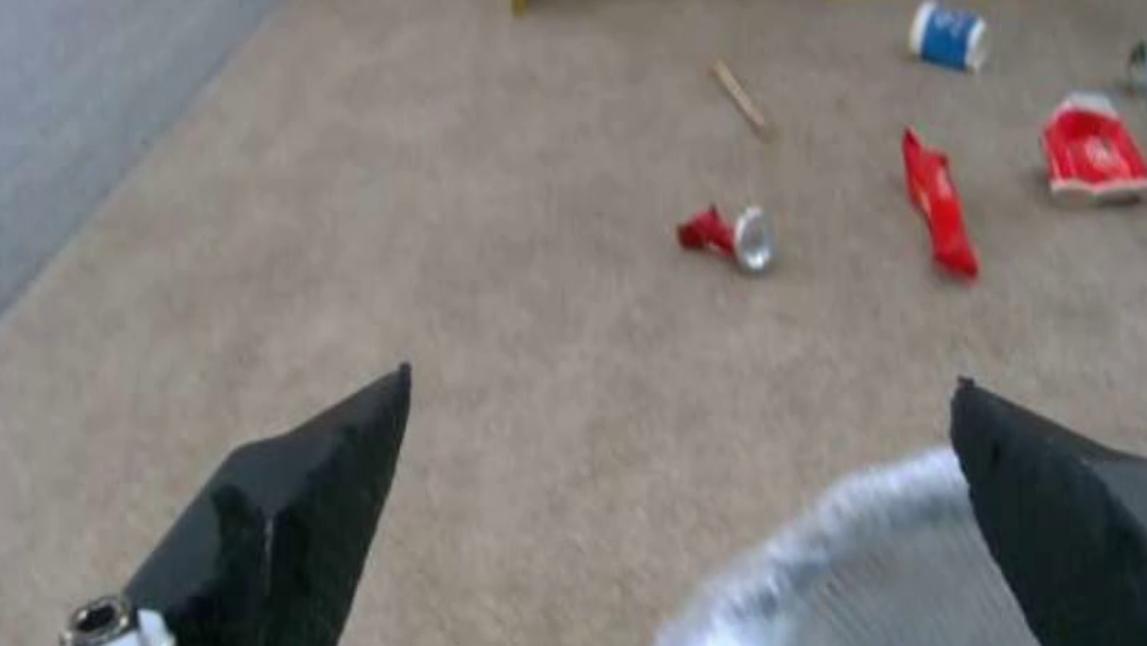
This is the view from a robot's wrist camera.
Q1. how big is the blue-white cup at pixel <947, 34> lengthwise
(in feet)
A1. 0.4 feet

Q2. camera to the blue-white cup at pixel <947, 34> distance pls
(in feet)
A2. 4.0 feet

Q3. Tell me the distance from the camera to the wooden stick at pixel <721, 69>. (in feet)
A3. 4.0 feet

